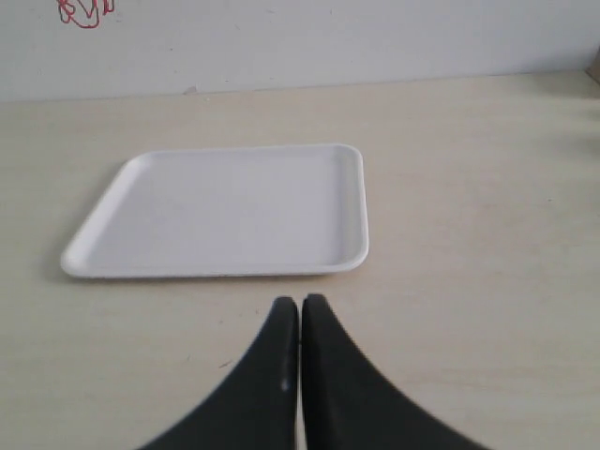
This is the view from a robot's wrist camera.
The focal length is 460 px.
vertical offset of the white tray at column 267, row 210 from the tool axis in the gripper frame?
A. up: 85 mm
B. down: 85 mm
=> B
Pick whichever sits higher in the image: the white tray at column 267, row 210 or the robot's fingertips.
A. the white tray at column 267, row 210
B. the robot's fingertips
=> A
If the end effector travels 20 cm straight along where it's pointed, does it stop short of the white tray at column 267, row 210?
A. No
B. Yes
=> B
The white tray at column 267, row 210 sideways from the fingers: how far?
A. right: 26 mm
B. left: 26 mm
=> B
